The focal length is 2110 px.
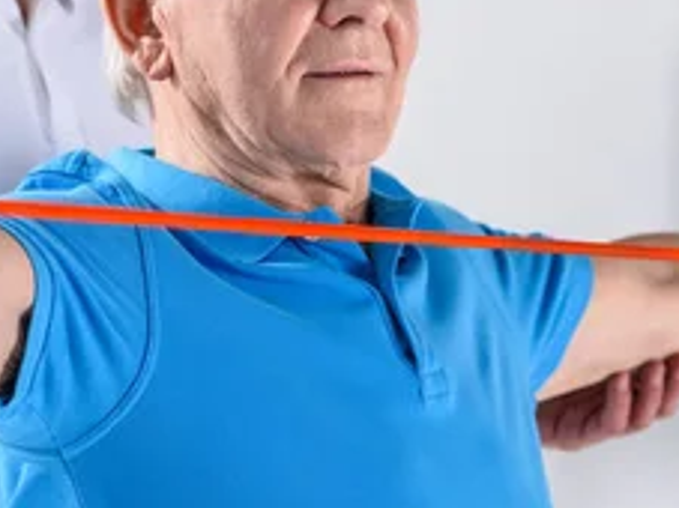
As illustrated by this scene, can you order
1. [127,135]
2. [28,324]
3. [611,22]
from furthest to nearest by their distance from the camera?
[611,22]
[127,135]
[28,324]

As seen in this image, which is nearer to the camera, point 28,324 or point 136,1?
point 28,324

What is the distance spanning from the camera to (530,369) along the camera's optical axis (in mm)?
1763

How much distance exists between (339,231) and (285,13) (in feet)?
0.73

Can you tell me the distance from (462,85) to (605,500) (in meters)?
0.75

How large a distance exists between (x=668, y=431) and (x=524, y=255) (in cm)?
171

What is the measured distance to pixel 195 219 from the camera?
1338 mm

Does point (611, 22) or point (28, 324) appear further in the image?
point (611, 22)

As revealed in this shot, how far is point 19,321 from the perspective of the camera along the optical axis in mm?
1333

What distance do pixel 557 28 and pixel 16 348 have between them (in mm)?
1948

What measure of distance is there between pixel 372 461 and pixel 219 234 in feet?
0.65

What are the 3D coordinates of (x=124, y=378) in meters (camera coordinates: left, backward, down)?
(0.15, -1.43, 0.08)

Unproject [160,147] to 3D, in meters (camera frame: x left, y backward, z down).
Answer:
(0.15, -1.70, -0.09)

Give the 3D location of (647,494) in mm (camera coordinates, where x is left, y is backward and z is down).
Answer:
(-499, -3424, 389)

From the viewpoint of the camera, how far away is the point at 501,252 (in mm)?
1787

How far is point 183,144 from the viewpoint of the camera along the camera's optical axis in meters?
1.66

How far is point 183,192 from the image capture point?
5.22 ft

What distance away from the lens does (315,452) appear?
58.9 inches

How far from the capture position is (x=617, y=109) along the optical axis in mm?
3291

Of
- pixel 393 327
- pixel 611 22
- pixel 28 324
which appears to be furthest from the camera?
pixel 611 22

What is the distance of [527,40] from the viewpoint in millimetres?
3139

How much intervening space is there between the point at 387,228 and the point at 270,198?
94 millimetres
